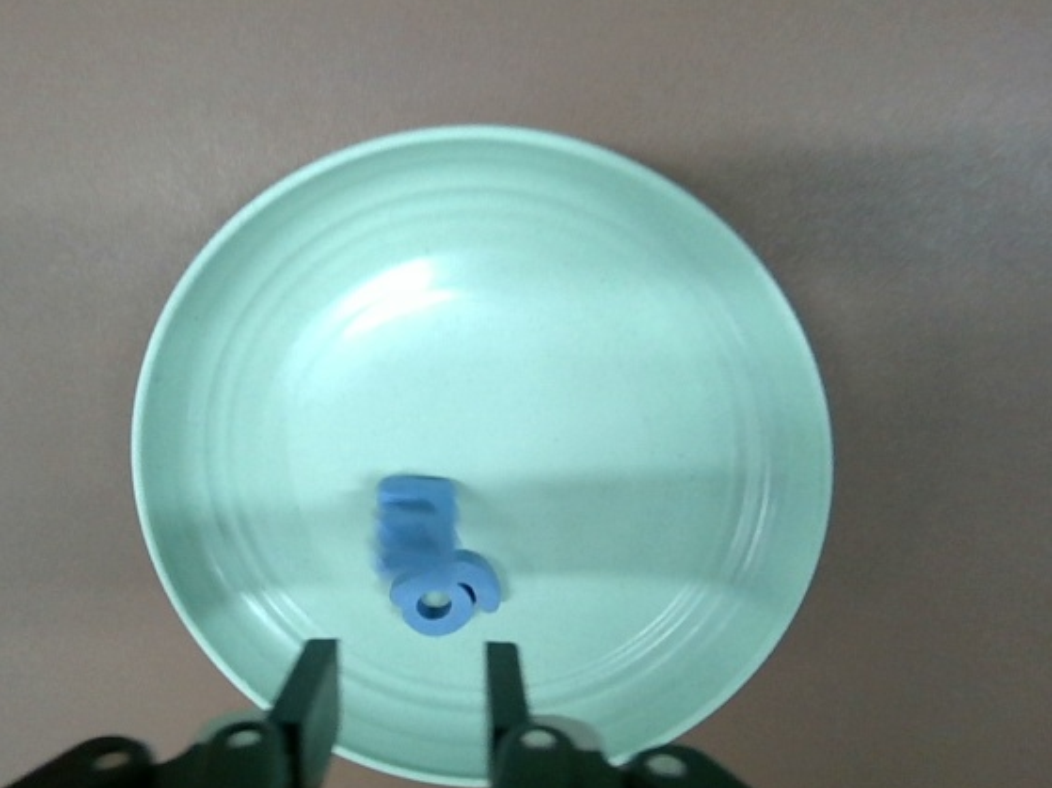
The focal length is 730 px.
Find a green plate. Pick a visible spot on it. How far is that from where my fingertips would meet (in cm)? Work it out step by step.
Where the fingertips would meet: at (409, 705), depth ≈ 16.4 cm
Green plate: at (638, 311), depth ≈ 20.8 cm
Ahead = object depth - fingertip depth = 20.8 - 16.4 = 4.4 cm
Right of the fingertips ≈ 6.3 cm
Down from the fingertips ≈ -9.6 cm
Distance = √(ahead² + right² + down²) = √(4.4² + 6.3² + (-9.6)²) = 12.3 cm
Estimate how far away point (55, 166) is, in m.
0.221
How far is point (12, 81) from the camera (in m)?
0.215
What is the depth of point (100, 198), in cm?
22.2
